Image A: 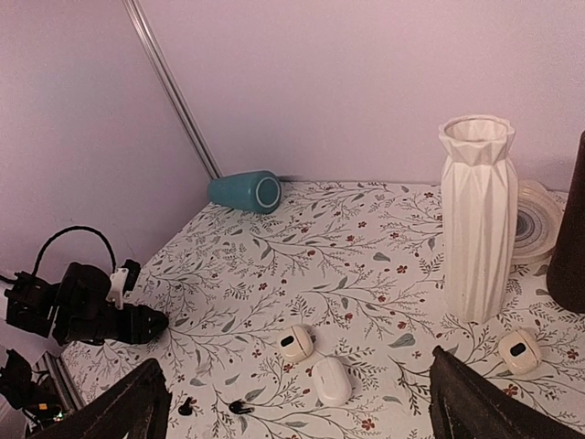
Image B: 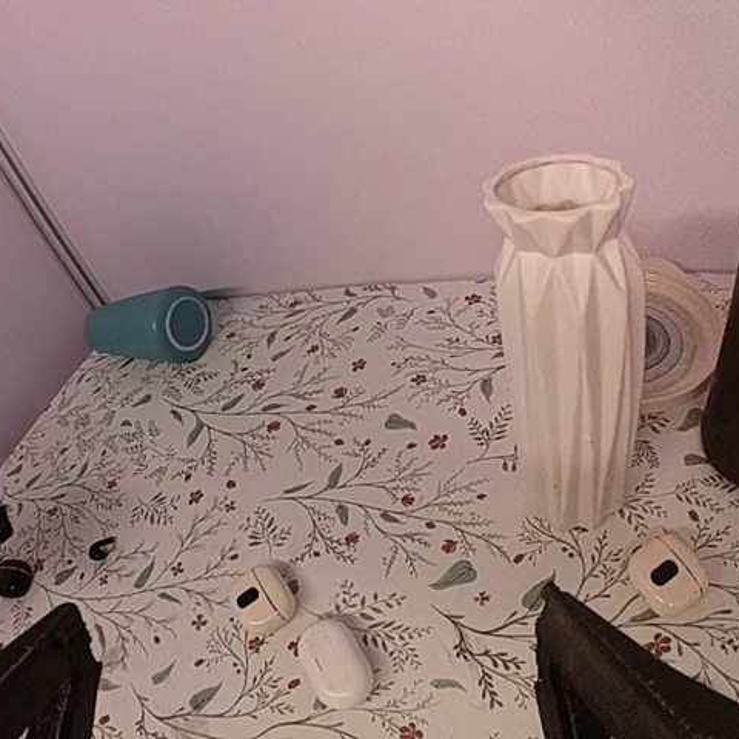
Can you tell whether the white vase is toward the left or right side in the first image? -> right
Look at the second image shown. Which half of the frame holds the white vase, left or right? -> right
